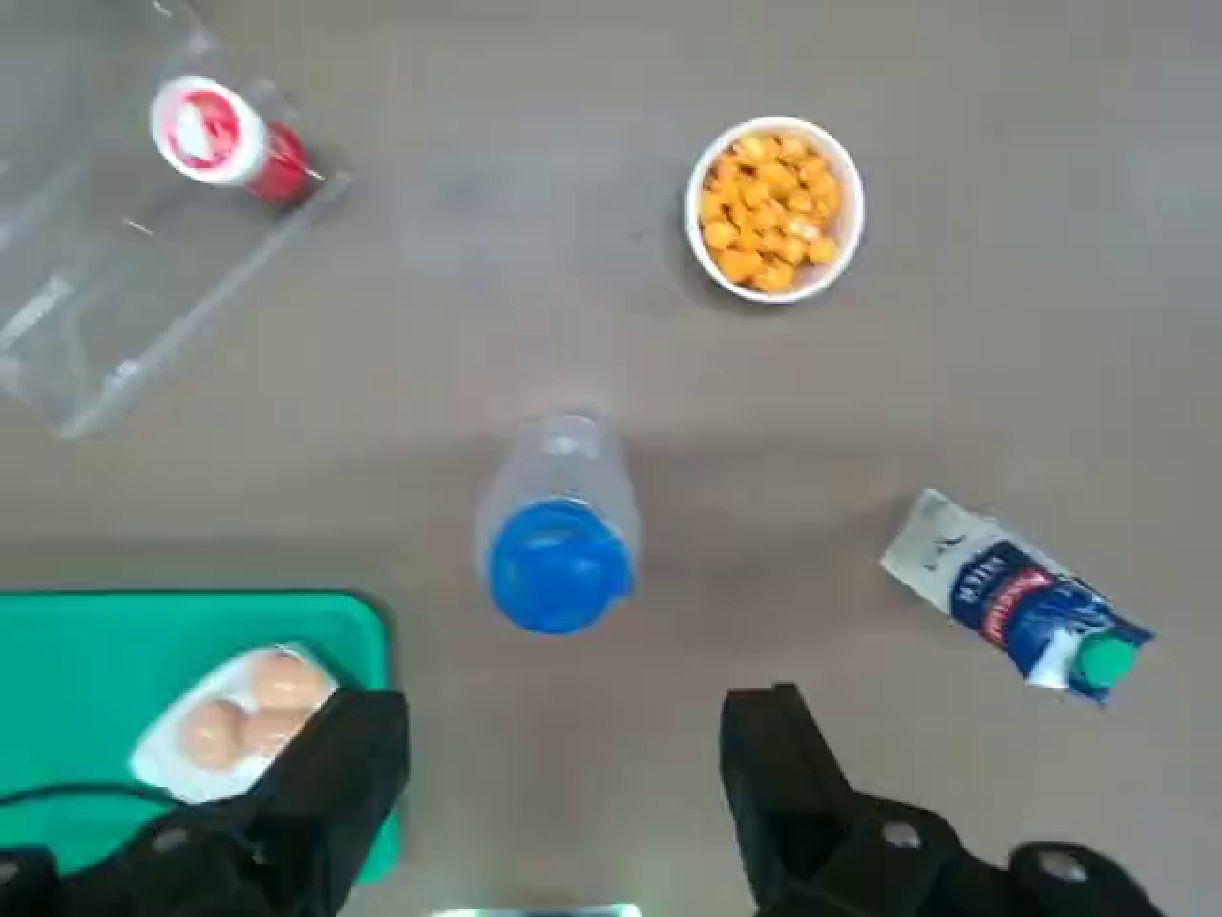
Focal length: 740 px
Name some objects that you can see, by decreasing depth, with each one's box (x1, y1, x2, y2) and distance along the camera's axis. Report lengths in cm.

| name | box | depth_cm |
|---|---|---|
| green tray | [0, 592, 397, 883] | 59.4 |
| clear plastic container | [0, 0, 348, 437] | 53.3 |
| yellow corn kernel | [750, 260, 796, 292] | 50.0 |
| yellow corn kernel | [777, 237, 808, 266] | 49.6 |
| yellow corn kernel | [806, 235, 838, 264] | 49.6 |
| yellow corn kernel | [760, 229, 785, 254] | 49.3 |
| yellow corn kernel | [781, 214, 821, 243] | 49.2 |
| yellow corn kernel | [716, 248, 762, 283] | 49.2 |
| yellow corn kernel | [785, 189, 813, 214] | 48.9 |
| yellow corn kernel | [750, 206, 781, 231] | 48.9 |
| yellow corn kernel | [703, 220, 739, 250] | 48.5 |
| yellow corn kernel | [741, 180, 771, 208] | 48.5 |
| yellow corn kernel | [798, 155, 827, 187] | 48.4 |
| yellow corn kernel | [699, 191, 726, 225] | 48.2 |
| yellow corn kernel | [779, 134, 811, 164] | 48.1 |
| toothpaste tube | [882, 489, 1153, 703] | 41.7 |
| red and white bottle | [149, 76, 313, 204] | 41.5 |
| clear bottle with blue cap | [475, 413, 642, 634] | 33.2 |

